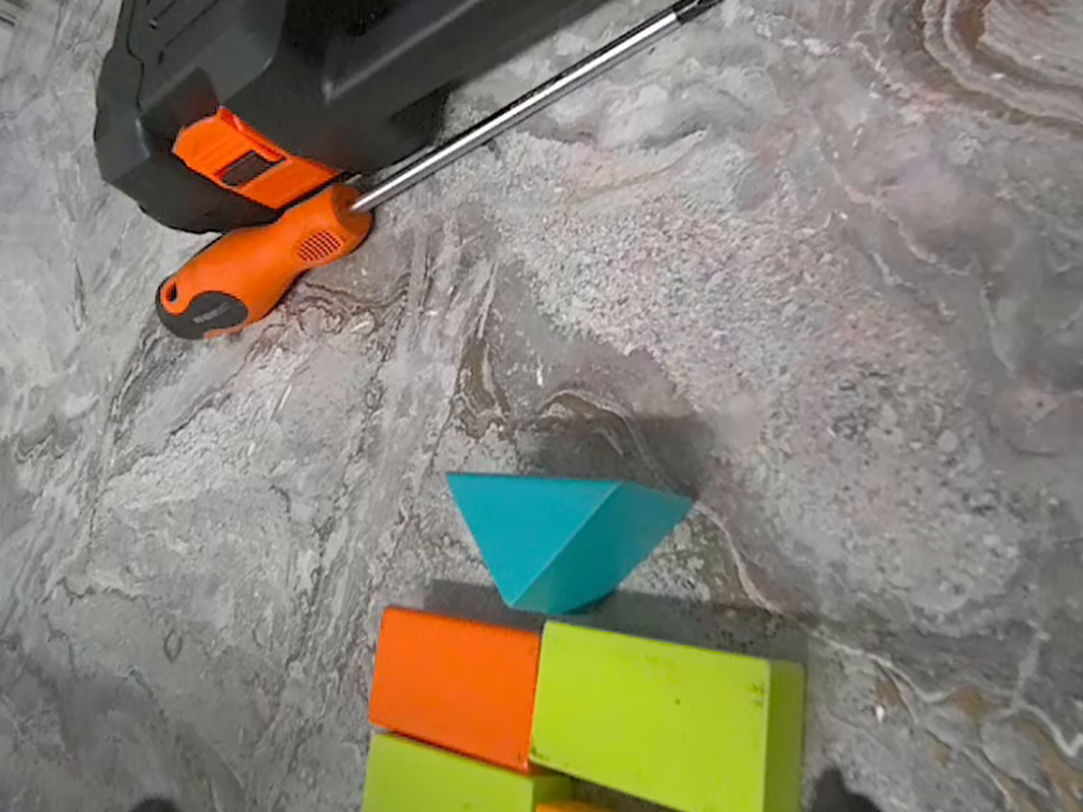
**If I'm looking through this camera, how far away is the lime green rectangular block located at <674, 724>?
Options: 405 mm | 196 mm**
196 mm

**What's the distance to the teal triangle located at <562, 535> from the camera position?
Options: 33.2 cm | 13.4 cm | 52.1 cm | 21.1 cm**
21.1 cm

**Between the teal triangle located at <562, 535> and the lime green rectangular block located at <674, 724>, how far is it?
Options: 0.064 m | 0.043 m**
0.043 m

